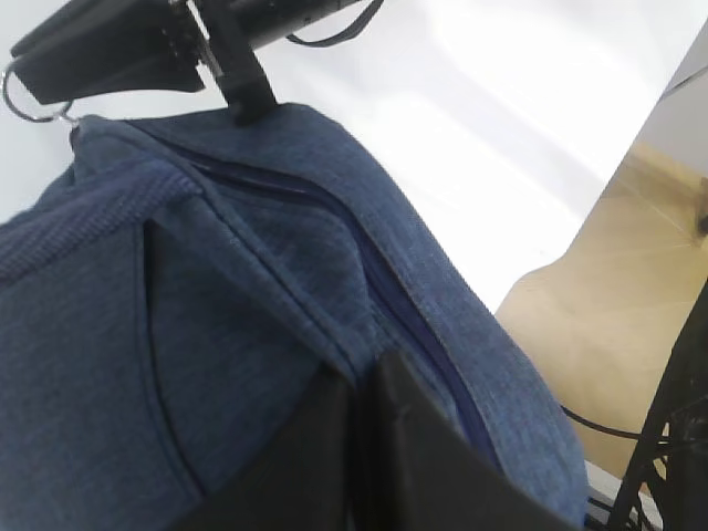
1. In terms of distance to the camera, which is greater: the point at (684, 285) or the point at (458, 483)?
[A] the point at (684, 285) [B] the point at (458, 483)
[A]
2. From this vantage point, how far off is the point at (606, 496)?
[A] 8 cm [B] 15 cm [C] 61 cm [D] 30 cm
[C]
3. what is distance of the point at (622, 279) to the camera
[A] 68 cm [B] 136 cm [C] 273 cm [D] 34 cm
[B]
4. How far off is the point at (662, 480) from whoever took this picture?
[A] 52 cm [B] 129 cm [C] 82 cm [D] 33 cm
[A]
